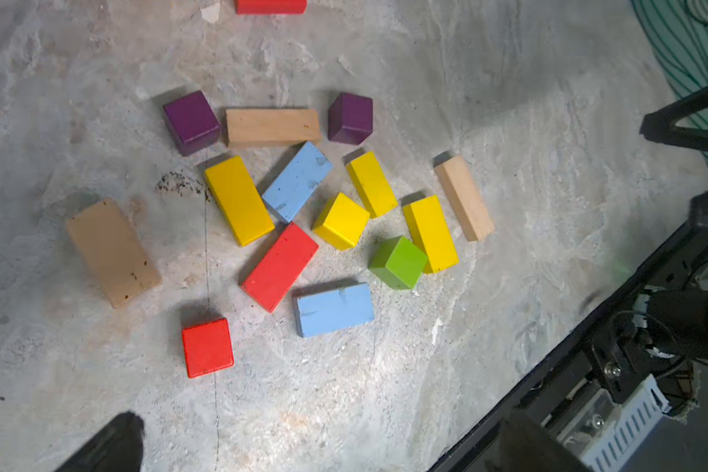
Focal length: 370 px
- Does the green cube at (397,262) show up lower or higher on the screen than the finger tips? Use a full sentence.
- In the photo, the green cube at (397,262) appears higher than the finger tips.
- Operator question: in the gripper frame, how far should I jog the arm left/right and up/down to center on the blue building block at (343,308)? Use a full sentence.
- In the gripper's own frame, pointing the fingers straight at the blue building block at (343,308) calls for a shift of 1.8 centimetres to the right and 10.2 centimetres down.
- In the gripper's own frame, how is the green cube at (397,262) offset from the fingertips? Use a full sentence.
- In gripper coordinates, the offset from the fingertips to the green cube at (397,262) is 6.1 centimetres to the right, 7.4 centimetres down and 18.1 centimetres forward.
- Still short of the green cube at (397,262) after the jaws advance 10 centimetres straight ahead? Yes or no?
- yes
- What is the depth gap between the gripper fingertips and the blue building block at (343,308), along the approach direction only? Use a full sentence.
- For the fingertips to be even with the blue building block at (343,308), the arm must advance 16.3 centimetres.
